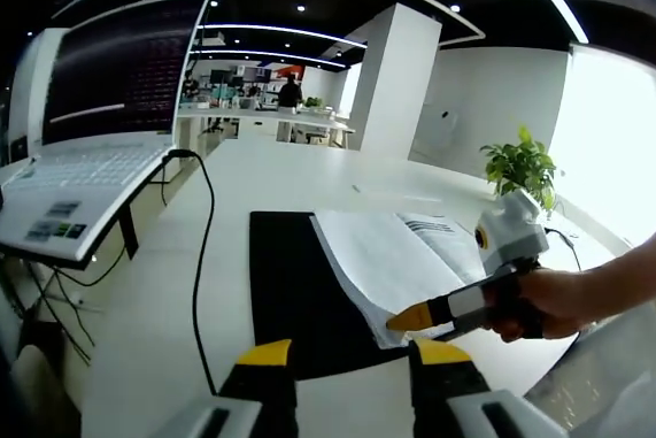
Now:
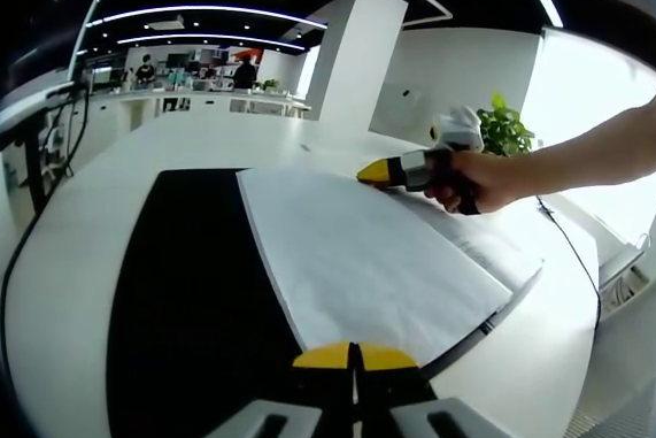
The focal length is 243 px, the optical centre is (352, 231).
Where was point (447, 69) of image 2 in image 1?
[483, 90]
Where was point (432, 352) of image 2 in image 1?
[428, 337]
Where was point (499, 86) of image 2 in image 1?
[532, 107]
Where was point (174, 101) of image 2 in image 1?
[219, 119]
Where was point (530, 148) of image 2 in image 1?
[553, 181]
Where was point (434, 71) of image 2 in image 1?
[471, 92]
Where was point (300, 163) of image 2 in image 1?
[356, 206]
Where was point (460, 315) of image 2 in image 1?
hidden
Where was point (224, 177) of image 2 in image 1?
[301, 220]
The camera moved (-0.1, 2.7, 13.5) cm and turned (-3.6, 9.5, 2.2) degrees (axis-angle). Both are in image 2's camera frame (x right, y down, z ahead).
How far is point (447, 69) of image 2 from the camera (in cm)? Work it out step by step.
In image 1: (483, 90)
Lens distortion: too large to triangulate
Estimated depth ≈ 258.7 cm
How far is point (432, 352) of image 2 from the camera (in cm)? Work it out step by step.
In image 1: (428, 337)
Lens distortion: too large to triangulate
Estimated depth ≈ 13.0 cm
